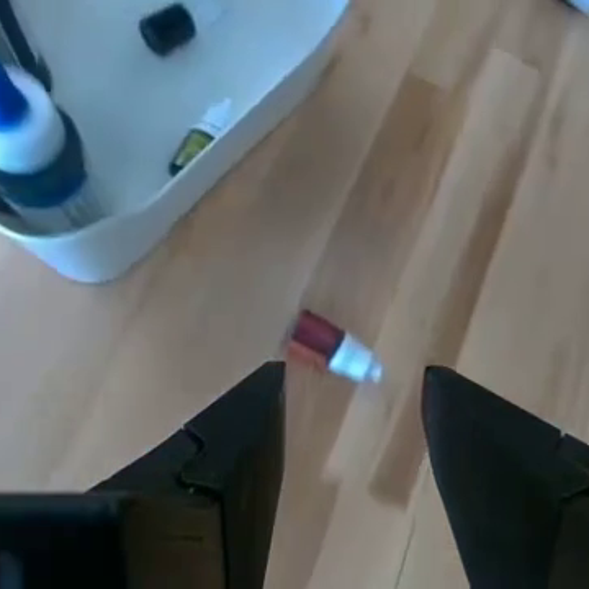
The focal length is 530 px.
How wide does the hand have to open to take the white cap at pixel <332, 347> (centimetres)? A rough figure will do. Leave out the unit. 2
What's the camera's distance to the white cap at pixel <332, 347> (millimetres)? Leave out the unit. 250
